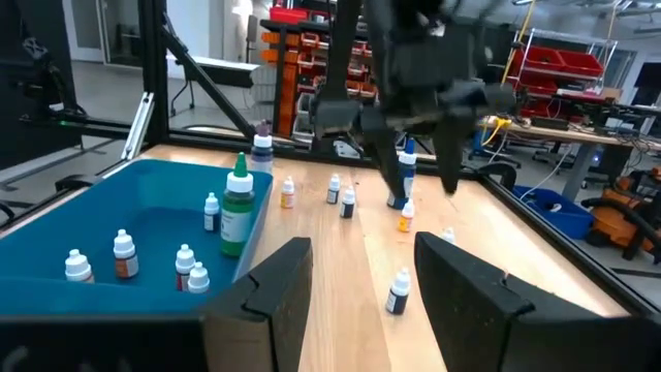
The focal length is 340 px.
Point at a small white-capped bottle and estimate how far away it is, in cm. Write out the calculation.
Position in the image: (125, 248)
Edge pixels: (124, 229), (127, 278)
Size in the image = sqrt((127 - 124)^2 + (278 - 229)^2) = 49 px
Actual size: about 4.9 cm
Depth = focal length * actual size / size in the image = 340 * 4.9 / 49 = 34.0 cm
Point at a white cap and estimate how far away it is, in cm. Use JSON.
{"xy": [79, 269], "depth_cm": 27.1}
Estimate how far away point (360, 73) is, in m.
2.23
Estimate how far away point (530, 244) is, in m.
0.51
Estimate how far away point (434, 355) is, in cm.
28.8
